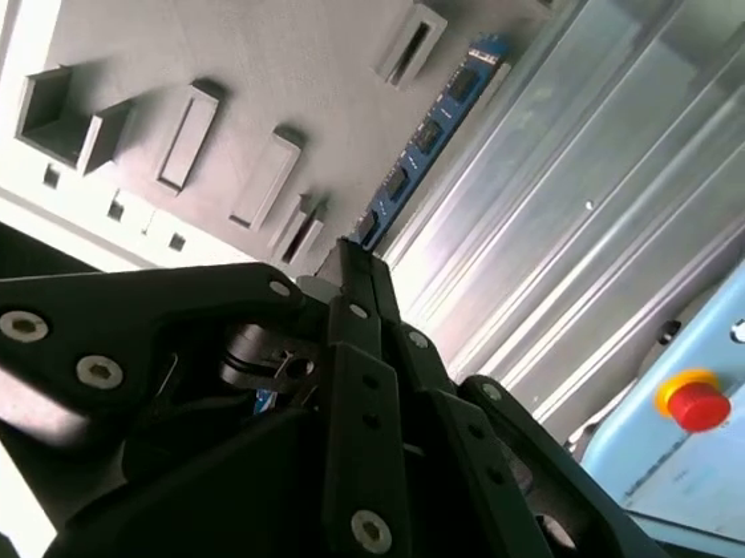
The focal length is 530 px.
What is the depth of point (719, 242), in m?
0.309
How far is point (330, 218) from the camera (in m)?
0.304
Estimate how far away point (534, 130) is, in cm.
28.1
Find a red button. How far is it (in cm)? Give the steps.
Pixel: (699, 408)
Edge pixels: (688, 383), (711, 429)
Apparent size = sqrt((711 - 688)^2 + (429 - 383)^2) = 51 px
Physical size: about 2.8 cm
Depth = focal length * physical size / apparent size = 530 * 2.8 / 51 = 29.1 cm
